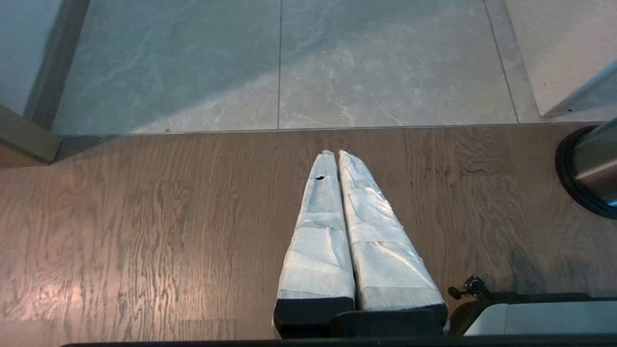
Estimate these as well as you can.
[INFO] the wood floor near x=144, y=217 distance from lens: 0.722 m.
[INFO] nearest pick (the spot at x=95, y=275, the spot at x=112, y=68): The spot at x=95, y=275.
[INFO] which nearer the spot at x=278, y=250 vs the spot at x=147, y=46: The spot at x=278, y=250.
